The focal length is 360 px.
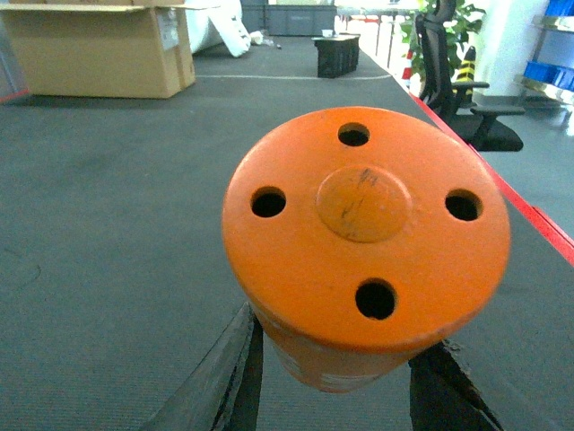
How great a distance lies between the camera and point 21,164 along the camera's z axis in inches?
27.16

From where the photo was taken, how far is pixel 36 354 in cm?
32.7

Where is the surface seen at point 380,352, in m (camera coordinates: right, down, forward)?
(0.016, 0.023, 0.064)

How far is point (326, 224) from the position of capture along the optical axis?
63 mm

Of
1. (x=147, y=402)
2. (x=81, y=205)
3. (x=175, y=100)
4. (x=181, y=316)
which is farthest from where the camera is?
(x=175, y=100)

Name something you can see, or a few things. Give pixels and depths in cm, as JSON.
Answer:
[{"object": "orange cap", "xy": [366, 238], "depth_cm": 6.3}]

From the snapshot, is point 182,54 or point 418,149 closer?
point 418,149

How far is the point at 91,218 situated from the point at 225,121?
1.594 feet

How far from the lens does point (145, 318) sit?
364 millimetres

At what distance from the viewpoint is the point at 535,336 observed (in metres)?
0.350

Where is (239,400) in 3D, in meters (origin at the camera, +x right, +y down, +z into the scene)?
(-0.011, 0.036, 0.072)

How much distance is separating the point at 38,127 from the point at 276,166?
41.41 inches

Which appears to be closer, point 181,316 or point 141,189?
point 181,316

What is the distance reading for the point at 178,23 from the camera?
44.56 inches

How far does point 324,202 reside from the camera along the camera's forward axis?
0.209 ft

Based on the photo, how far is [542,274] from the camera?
0.426 meters

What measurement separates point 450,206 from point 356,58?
159.8 cm

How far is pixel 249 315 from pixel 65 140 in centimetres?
89.9
